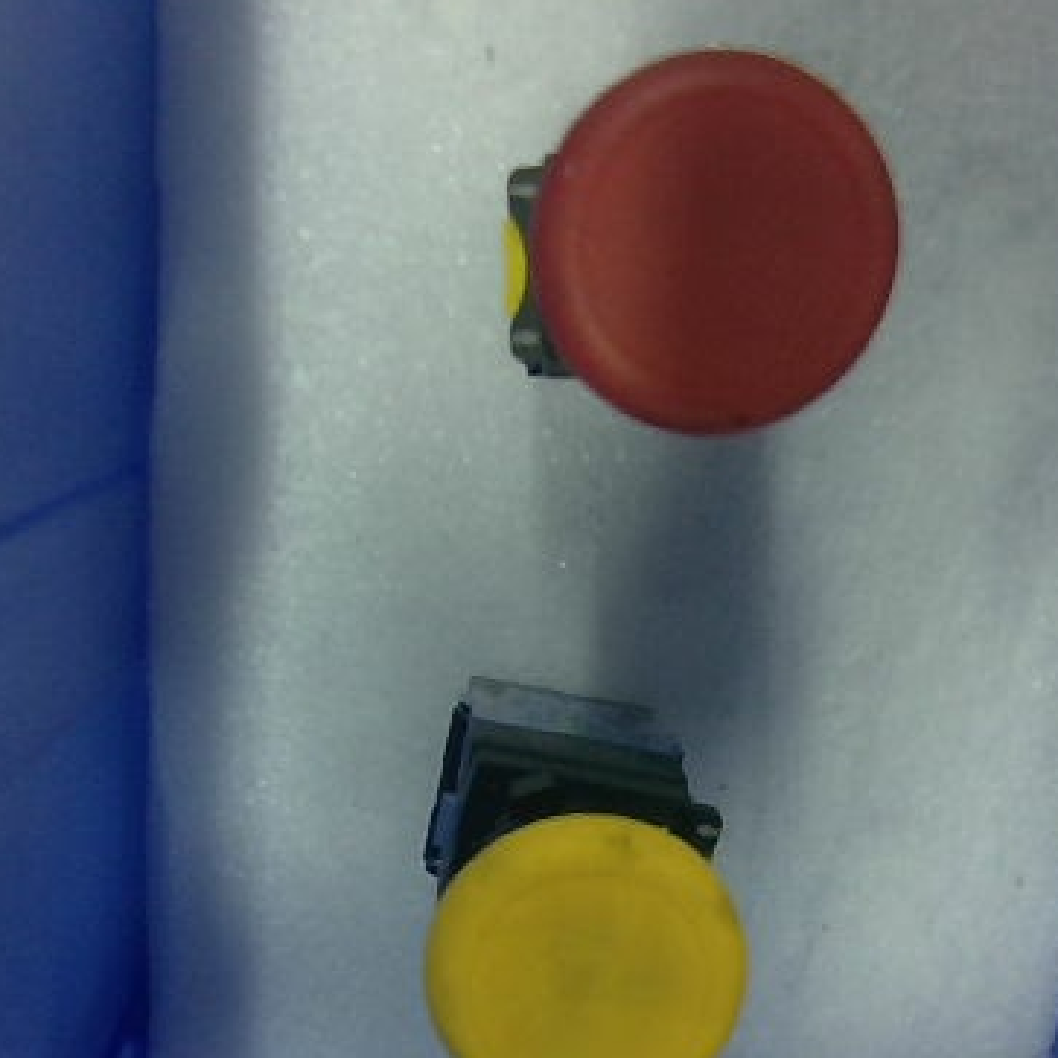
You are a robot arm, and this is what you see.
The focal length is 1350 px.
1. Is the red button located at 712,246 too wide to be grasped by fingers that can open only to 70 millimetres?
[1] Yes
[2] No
[2] No
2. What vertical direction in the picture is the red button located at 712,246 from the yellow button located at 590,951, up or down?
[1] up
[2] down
[1] up
